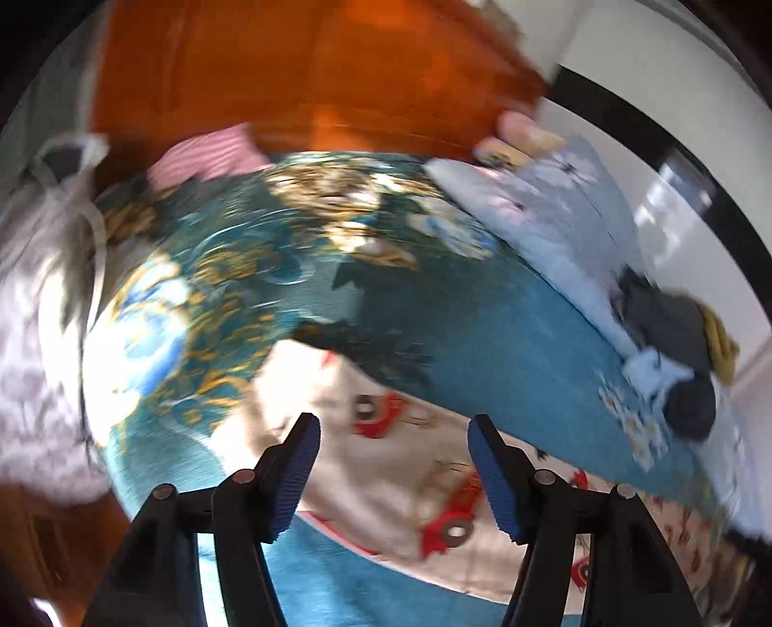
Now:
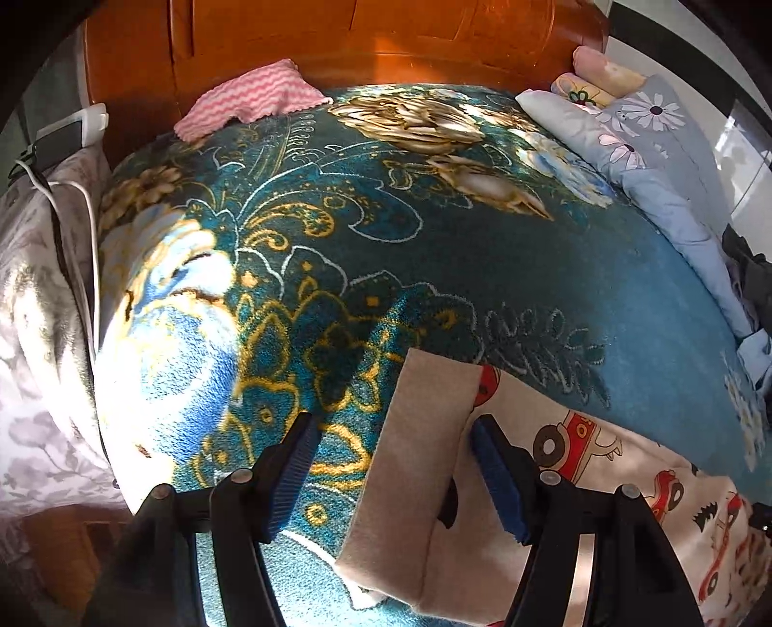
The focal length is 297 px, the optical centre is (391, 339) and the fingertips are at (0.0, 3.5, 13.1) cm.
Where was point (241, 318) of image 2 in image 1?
[189, 320]
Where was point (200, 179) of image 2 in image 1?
[166, 225]
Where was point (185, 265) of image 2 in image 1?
[156, 284]
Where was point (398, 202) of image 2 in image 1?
[296, 258]
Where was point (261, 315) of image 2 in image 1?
[200, 319]
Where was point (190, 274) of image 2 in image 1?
[160, 290]
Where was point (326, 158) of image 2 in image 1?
[253, 221]
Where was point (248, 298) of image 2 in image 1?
[194, 309]
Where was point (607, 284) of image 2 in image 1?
[458, 316]
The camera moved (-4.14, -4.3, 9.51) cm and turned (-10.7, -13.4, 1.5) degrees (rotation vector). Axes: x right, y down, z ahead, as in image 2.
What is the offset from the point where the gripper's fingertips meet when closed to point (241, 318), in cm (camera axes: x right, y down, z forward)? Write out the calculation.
In image 1: (189, 320)
Lens distortion: significant, but it mostly cancels in the depth
Corrected for the turn = (189, 320) rotated by (10.7, 13.4, -1.5) degrees = (273, 272)
Parallax in y = 272 - 318 = -46 px
Pixels from centre = 272 - 339 = -67 px
Depth = (focal length × move down - pixels from centre × move ahead) / parallax = (297 × (-4.3) - (-67) × 9.51) / (-46) = (-1277.1 - (-637.17)) / (-46) = -639.93 / (-46) = 13.9 cm
Right of the camera ≈ -7.6 cm
Down from the camera ≈ -1.1 cm
From the fingertips = (right, down, depth) - fingertips = (-7.6, -1.1, 13.9) - (0.0, 3.5, 13.1) = (-7.6, -4.6, 0.8) cm
If I closed now, would that point be between the fingertips? no
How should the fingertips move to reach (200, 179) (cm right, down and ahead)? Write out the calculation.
In image 1: (166, 225)
Lens distortion: too large to triangulate
Depth by eye ≈ 18.7 cm
Right of the camera ≈ -16.3 cm
Down from the camera ≈ -13.7 cm
From the fingertips = (right, down, depth) - fingertips = (-16.3, -13.7, 18.7) - (0.0, 3.5, 13.1) = (-16.3, -17.2, 5.6) cm
If I closed now, would that point be between the fingertips? no
